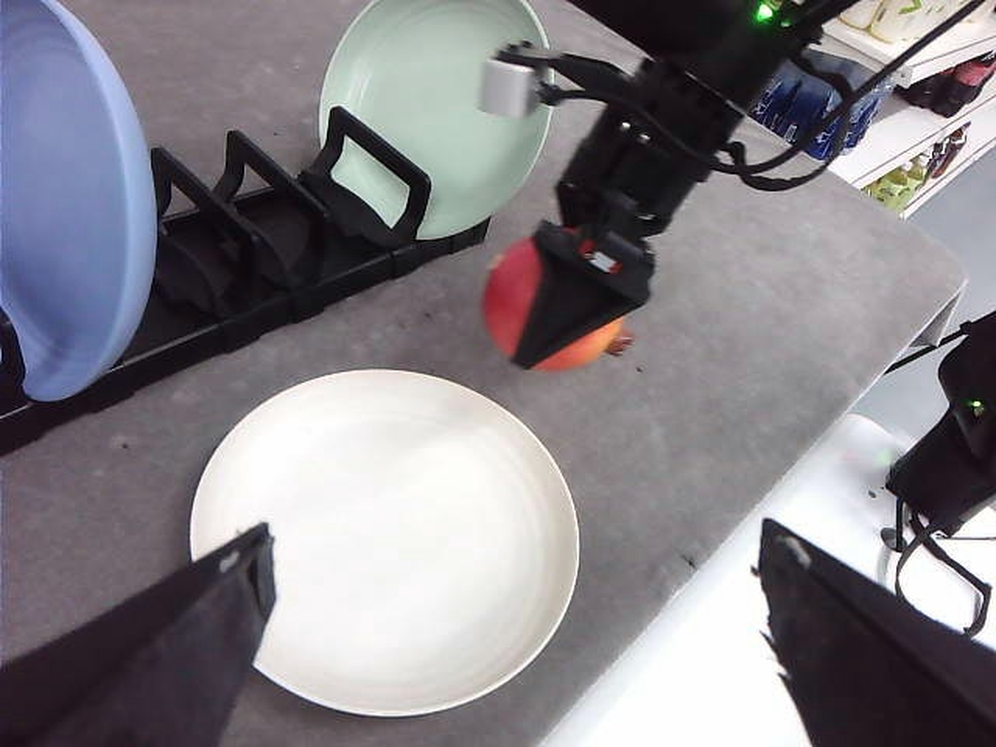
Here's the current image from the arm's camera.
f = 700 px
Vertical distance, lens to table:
0.360 m.
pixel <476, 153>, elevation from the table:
0.079 m.
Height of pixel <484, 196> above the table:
0.066 m.
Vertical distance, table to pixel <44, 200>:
0.086 m.
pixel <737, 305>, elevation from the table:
0.000 m.
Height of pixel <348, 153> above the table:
0.045 m.
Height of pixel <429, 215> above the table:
0.040 m.
